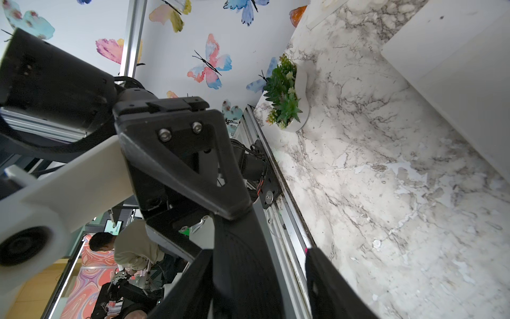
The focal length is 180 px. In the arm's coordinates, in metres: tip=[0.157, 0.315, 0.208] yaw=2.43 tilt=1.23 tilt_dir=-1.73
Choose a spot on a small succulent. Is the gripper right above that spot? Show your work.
Small succulent: at (280, 93)
Where the gripper would land: (411, 259)
Offset right in the picture ≈ -0.119 m
Offset up in the picture ≈ 0.294 m
Picture right, in the arm's axes = (cos(yaw), sin(yaw)) = (cos(2.43), sin(2.43)) = (-0.757, 0.653)
Picture up, in the arm's axes = (-sin(yaw), cos(yaw)) = (-0.653, -0.757)
Move = offset right · picture right + offset up · picture up = -0.119 · (-0.757, 0.653) + 0.294 · (-0.653, -0.757) = (-0.102, -0.300) m
New position = tip + move = (0.157, 0.315) + (-0.102, -0.300) = (0.055, 0.015) m
Length of the move = √((-0.102)² + (-0.300)²) = 0.317 m
Lined up (within 0.02 m)? 0.317 ≥ 0.02, so no
